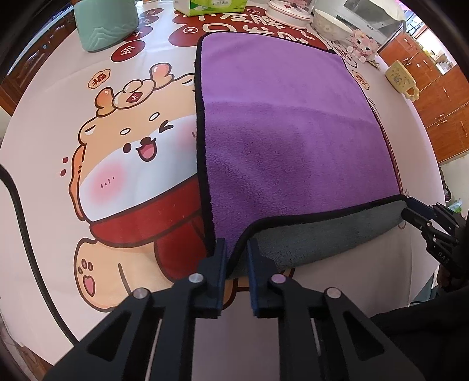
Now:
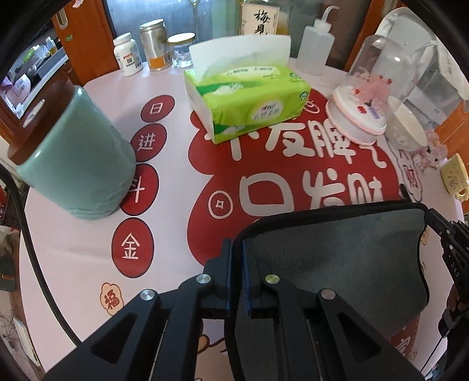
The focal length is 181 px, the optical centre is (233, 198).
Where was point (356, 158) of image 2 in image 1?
[285, 29]
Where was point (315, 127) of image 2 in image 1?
[255, 16]
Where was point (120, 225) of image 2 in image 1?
[122, 46]
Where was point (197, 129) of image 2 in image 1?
[178, 14]
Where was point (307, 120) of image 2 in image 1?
[250, 14]
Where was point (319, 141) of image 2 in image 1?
[256, 19]
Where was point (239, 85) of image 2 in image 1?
out of view
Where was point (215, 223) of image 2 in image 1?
[186, 34]
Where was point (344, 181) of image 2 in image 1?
[274, 32]
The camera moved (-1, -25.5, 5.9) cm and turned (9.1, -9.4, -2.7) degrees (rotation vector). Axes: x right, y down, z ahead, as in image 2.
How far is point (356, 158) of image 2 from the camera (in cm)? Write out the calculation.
In image 1: (285, 29)
Lens distortion: too large to triangulate
Depth by eye ≈ 21.5 cm
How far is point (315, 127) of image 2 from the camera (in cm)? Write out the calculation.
In image 1: (255, 16)
Lens distortion: too large to triangulate
Depth by eye ≈ 23.1 cm
